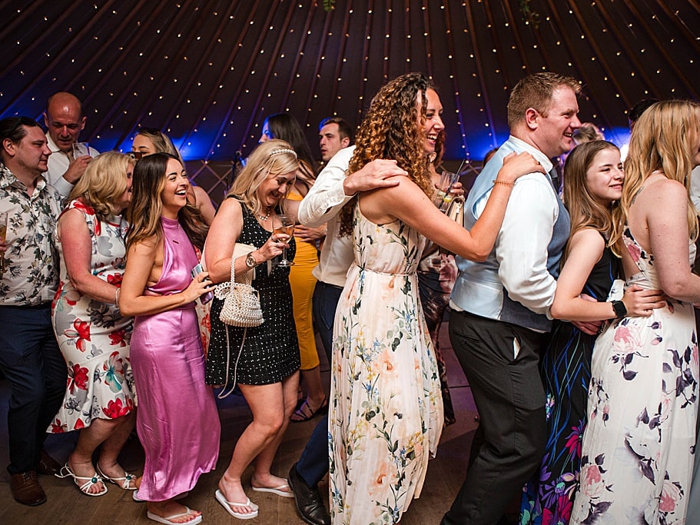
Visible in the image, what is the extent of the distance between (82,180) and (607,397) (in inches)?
76.0

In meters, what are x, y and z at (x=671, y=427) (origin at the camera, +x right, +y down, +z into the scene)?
(0.84, 0.43, 1.54)

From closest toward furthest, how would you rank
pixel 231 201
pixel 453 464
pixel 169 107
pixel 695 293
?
pixel 695 293 < pixel 231 201 < pixel 453 464 < pixel 169 107

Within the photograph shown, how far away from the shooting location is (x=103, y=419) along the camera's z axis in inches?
88.4

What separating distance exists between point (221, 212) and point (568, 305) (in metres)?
1.13

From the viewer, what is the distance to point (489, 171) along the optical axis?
5.61ft

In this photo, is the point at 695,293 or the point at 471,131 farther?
the point at 471,131

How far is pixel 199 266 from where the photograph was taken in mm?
2034

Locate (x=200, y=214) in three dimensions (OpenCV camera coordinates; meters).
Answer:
(-0.63, -0.20, 2.50)

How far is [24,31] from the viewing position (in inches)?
133

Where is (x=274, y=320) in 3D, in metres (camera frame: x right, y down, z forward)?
(-0.26, 0.21, 2.09)

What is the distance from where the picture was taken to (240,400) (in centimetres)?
332

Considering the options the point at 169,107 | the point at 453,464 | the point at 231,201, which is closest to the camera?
the point at 231,201

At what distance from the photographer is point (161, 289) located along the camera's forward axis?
6.70ft

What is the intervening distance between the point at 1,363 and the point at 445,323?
155 inches

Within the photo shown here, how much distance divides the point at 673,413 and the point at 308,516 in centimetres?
122

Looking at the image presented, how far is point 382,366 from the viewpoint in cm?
161

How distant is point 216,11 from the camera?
162 inches

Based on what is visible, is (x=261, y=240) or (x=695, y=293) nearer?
(x=695, y=293)

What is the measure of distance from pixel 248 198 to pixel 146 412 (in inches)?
31.9

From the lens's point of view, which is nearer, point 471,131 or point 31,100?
point 31,100

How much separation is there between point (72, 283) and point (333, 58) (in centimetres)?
300

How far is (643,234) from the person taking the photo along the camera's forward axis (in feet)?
5.22
